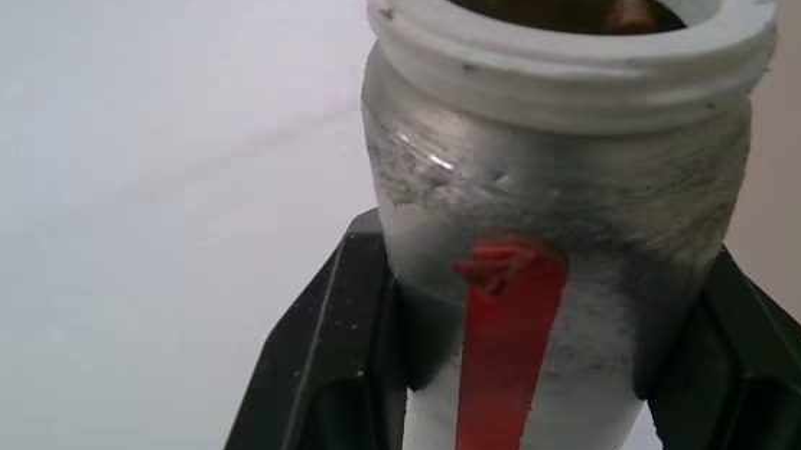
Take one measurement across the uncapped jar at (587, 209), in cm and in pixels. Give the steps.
Physical size: about 4.0 cm
Opposite edges: (378, 207), (732, 212)
Size in pixels = sqrt((732 - 378)^2 + (212 - 207)^2) = 354 px
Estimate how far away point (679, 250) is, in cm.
6.0
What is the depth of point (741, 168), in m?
0.061
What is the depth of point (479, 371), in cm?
7.0
